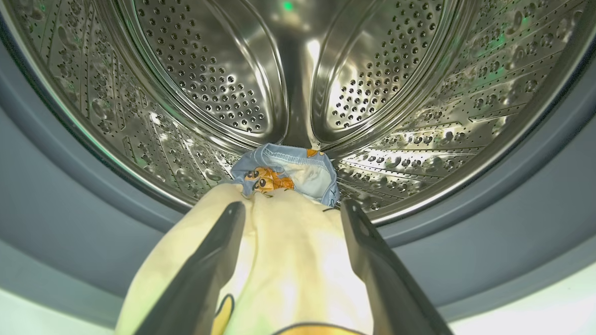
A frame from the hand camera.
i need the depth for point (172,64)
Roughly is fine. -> Point (172,64) sits 37 centimetres from the camera.
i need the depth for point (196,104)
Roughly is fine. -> Point (196,104) sits 41 centimetres from the camera.
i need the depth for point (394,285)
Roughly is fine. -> Point (394,285) sits 7 centimetres from the camera.
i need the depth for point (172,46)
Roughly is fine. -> Point (172,46) sits 36 centimetres from the camera.
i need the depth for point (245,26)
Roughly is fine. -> Point (245,26) sits 36 centimetres from the camera.
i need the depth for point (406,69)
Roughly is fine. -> Point (406,69) sits 39 centimetres from the camera.
